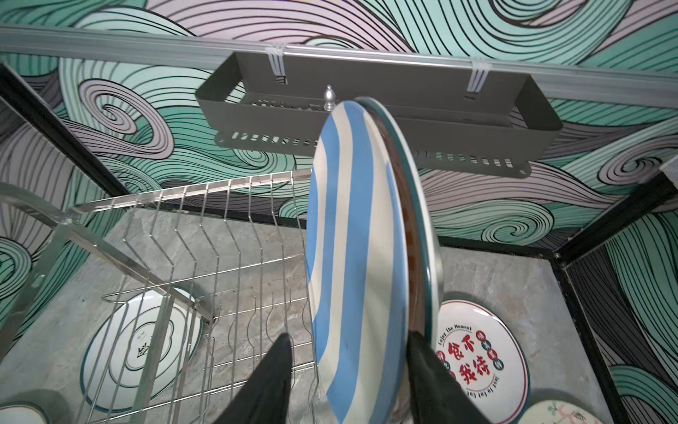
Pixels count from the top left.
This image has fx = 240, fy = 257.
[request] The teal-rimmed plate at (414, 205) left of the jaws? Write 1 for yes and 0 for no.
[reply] 0
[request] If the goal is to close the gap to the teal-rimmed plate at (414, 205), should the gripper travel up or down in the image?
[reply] Up.
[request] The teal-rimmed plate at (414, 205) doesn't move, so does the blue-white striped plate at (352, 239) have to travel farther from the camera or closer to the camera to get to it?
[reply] Closer.
